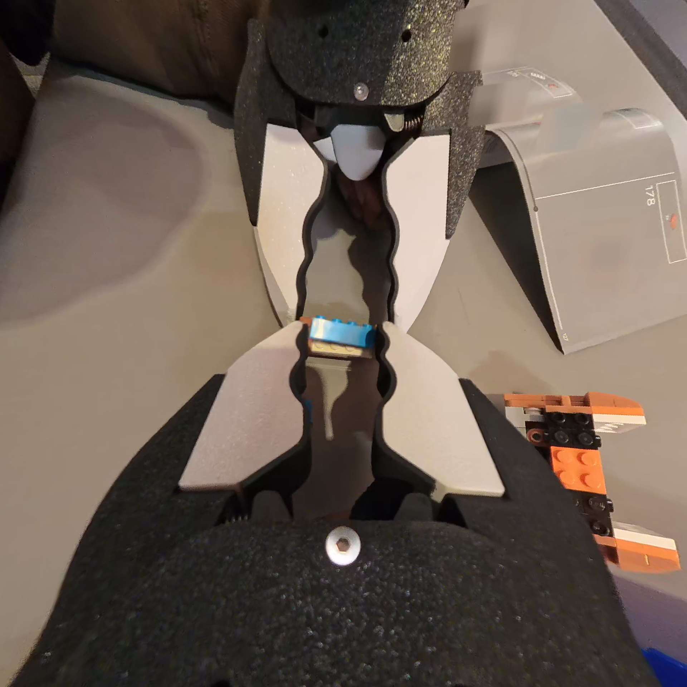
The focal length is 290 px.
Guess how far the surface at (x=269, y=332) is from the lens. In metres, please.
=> 0.17 m
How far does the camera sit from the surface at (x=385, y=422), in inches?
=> 3 in
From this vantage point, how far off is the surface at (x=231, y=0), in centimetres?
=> 17 cm
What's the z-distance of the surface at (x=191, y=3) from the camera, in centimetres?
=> 18 cm
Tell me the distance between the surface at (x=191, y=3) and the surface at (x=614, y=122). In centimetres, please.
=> 28 cm
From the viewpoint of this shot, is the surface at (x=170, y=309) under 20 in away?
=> yes
